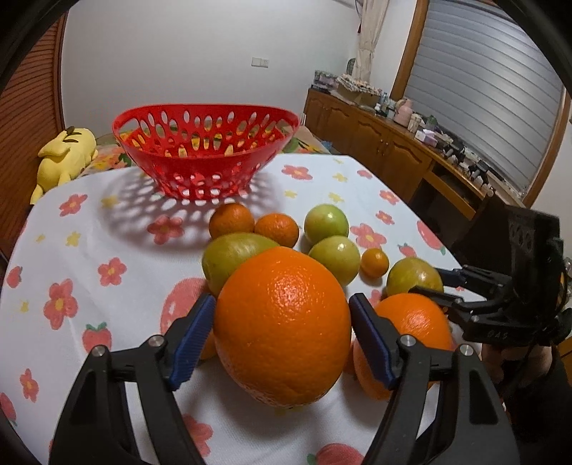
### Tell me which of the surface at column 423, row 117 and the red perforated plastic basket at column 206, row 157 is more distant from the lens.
The surface at column 423, row 117

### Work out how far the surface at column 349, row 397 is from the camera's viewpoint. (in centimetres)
About 13.8 cm

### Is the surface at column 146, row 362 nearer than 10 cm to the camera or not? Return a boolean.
True

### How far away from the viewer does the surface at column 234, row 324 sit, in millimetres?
About 90 mm

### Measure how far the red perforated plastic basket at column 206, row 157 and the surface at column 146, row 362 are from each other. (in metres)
About 0.161 m

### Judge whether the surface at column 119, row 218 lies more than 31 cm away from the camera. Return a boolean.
False

